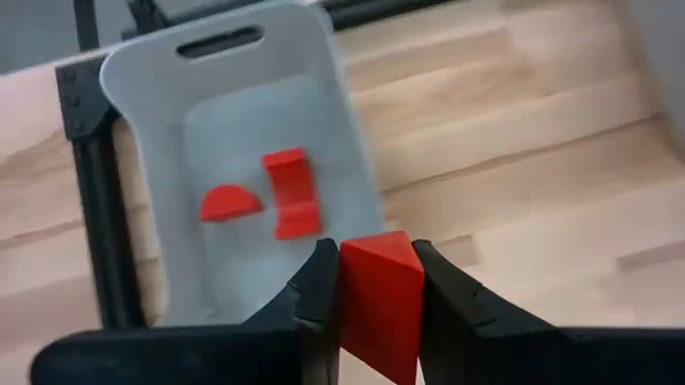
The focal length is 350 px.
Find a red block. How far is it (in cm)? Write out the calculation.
Pixel: (286, 164)
Endpoints: (284, 151), (299, 235)
Size in the image = √((299 − 284)² + (235 − 151)²) = 85 px
Actual size ≈ 6.0 cm
Distance = focal length × actual size ÷ size in the image = 350 × 6.0 ÷ 85 = 24.7 cm
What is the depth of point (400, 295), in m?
0.08
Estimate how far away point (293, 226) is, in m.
0.24
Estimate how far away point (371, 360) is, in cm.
8.8
